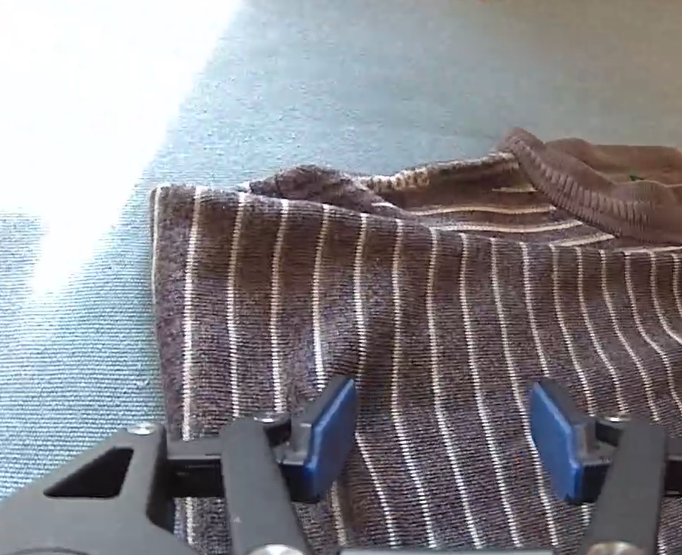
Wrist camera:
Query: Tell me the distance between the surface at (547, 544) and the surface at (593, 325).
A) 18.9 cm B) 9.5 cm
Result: B
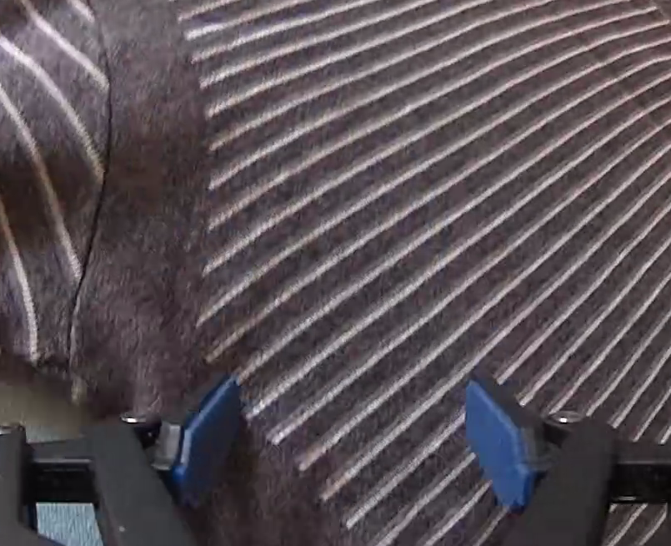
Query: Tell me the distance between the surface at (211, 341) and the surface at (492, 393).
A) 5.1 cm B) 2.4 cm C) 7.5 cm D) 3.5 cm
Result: C
